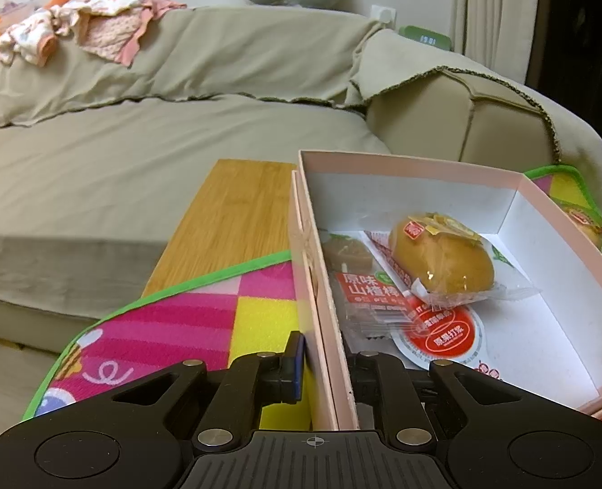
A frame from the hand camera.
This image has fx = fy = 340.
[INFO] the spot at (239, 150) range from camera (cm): 55
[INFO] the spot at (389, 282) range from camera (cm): 19
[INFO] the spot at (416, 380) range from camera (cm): 9
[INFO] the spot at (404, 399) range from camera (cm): 7
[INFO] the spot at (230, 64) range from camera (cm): 81
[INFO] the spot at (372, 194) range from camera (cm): 23
